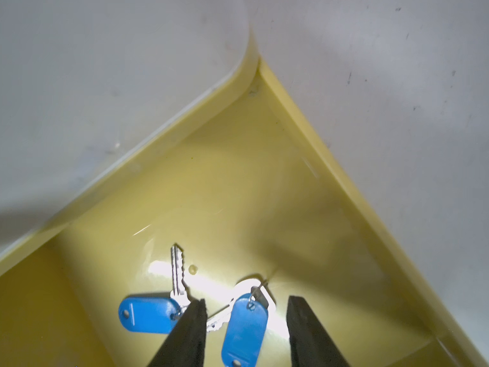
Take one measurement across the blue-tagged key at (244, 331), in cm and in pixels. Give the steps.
Physical span ≈ 2.2 cm
Endpoints: (227, 327), (263, 336)
Span in pixels = sqrt((263 - 227)^2 + (336 - 327)^2) = 37 px
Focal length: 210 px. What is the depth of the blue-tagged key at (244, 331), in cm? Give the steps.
Distance from the camera = focal length * physical span / span in pixels = 210 * 2.2 / 37 = 12.5 cm
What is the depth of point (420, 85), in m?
0.112
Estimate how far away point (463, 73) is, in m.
0.108
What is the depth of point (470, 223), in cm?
10.7
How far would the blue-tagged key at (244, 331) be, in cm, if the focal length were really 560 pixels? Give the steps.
Distance from the camera = focal length * physical span / span in pixels = 560 * 2.2 / 37 = 33.3 cm
